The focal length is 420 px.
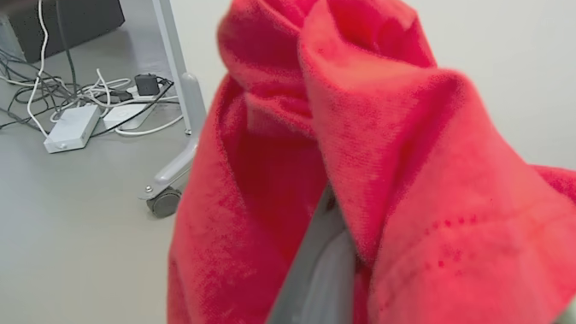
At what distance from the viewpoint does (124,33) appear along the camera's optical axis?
214.9 cm

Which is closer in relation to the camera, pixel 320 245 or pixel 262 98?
pixel 320 245

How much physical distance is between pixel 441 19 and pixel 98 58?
1.650m

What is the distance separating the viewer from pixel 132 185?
106.2 cm

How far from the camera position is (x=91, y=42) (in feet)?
6.853

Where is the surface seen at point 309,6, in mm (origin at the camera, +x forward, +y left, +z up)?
(91, -4, 34)

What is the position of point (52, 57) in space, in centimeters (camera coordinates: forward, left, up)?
(190.7, 95.9, 43.6)

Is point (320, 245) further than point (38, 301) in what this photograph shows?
No

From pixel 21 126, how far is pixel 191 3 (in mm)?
831

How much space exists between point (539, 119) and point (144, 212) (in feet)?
2.649

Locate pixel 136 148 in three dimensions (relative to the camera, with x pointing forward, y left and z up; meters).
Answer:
(1.199, 0.390, 0.039)

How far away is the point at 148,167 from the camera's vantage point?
1113 millimetres

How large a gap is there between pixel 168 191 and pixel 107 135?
0.450 metres

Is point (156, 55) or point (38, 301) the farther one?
point (156, 55)

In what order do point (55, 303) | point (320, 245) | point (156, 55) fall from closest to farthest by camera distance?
1. point (320, 245)
2. point (55, 303)
3. point (156, 55)

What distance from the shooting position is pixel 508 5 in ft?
1.782

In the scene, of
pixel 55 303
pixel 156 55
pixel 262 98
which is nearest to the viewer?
pixel 262 98

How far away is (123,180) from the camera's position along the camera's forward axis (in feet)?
3.559

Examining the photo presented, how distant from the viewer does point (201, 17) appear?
0.848 metres

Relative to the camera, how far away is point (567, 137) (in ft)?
1.980

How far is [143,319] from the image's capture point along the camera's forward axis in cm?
75.0

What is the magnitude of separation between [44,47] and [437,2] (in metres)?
1.794

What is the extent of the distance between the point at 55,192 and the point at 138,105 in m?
0.388
